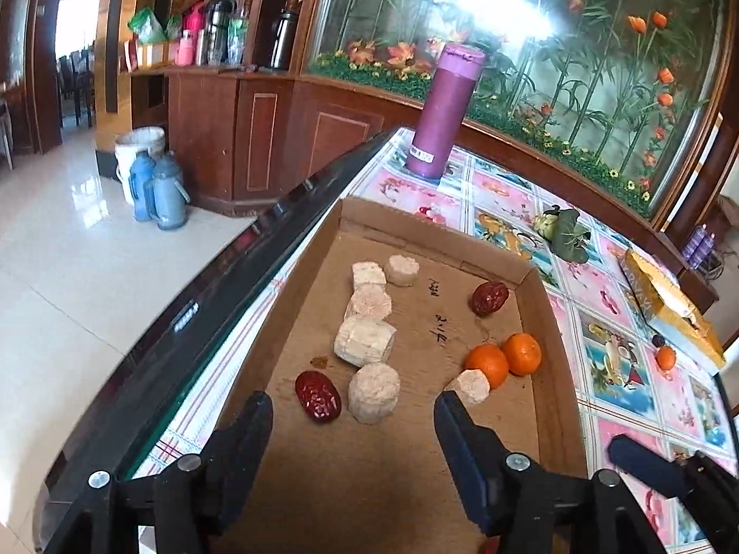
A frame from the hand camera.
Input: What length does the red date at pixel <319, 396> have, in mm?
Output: 31 millimetres, roughly.
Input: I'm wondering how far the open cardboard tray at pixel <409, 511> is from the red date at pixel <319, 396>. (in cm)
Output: 8.0 centimetres
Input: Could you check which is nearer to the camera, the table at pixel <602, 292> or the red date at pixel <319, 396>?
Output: The red date is in front.
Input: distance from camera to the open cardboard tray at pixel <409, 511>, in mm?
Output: Estimated at 151 millimetres.
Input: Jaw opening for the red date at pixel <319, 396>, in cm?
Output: Something like 2.1 centimetres.
